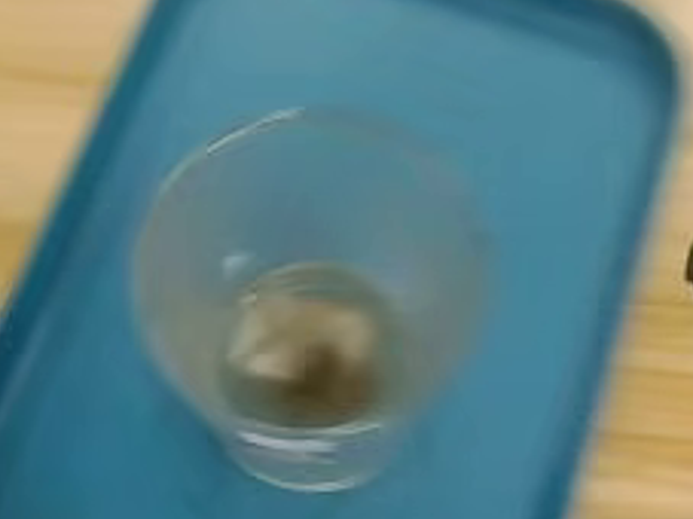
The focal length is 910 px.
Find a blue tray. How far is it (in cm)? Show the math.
Pixel: (526, 74)
Edge pixels: (55, 206), (606, 368)
Size in pixels = sqrt((606 - 55)^2 + (368 - 206)^2) = 574 px
Actual size ≈ 16.7 cm
Depth = focal length * actual size / size in pixels = 910 * 16.7 / 574 = 26.5 cm
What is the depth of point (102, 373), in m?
0.262
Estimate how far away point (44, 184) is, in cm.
27.8
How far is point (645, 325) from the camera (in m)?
0.268
